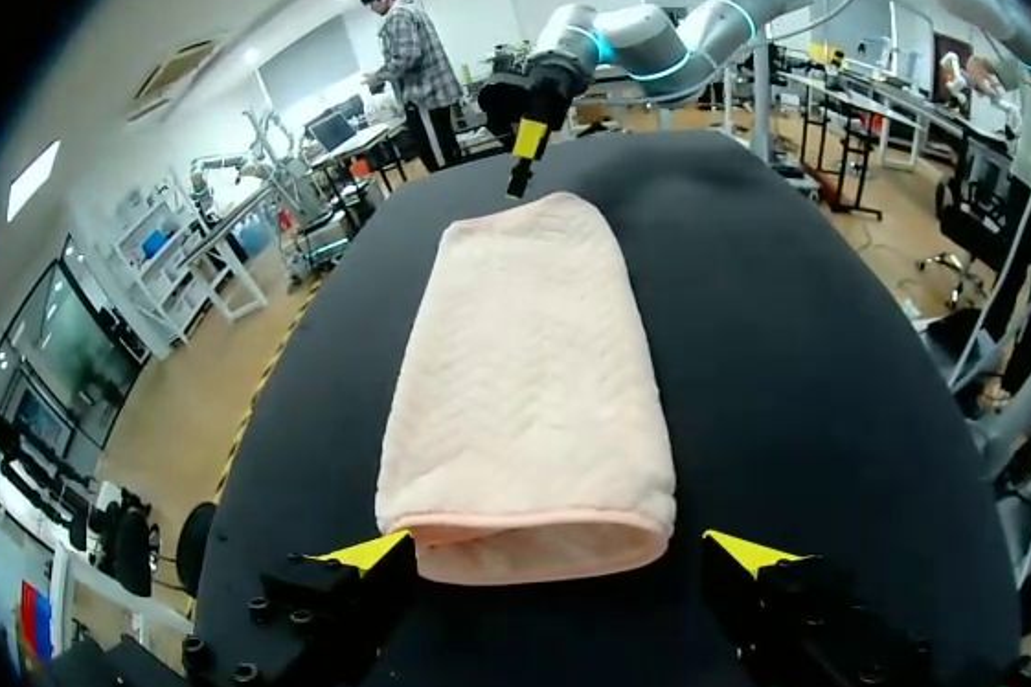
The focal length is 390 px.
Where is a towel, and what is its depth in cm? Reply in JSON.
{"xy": [526, 473], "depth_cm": 19.0}
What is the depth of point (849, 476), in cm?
18.7
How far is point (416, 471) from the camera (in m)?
0.202
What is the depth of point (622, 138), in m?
0.591
